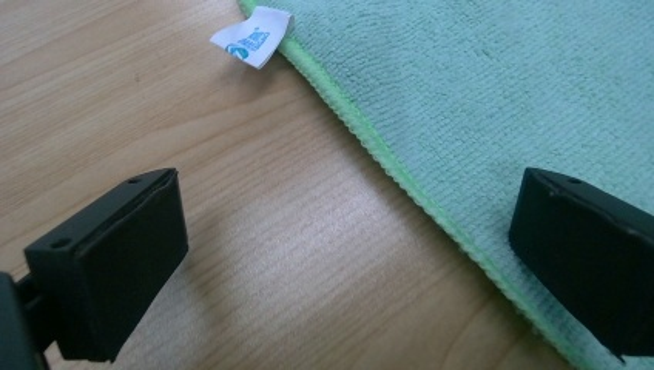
1. Is distance camera to the label seen at (253,37) smaller than 2 in?
no
2. Which is farther from the spot the photo was taken from, the spot at (594,324) or the spot at (48,37)?
the spot at (48,37)
3. Figure out whether the spot at (441,159) or the spot at (80,111) is nearer the camera.
the spot at (441,159)
4. What is the distance between the camera and the spot at (536,278) (inches)?
approx. 3.2 in
